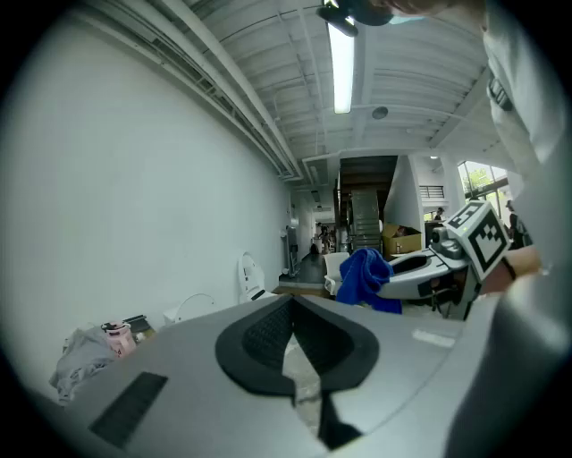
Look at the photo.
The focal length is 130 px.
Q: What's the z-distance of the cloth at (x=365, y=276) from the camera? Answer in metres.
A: 0.147
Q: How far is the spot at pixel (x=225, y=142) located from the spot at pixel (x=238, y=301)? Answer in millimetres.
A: 1922
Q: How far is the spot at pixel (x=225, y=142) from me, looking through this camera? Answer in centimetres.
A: 139.9
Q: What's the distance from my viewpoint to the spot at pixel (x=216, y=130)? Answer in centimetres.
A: 124.0
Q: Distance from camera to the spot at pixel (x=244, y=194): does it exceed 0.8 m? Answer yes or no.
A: Yes.
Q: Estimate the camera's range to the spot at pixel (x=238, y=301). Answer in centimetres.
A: 145.2
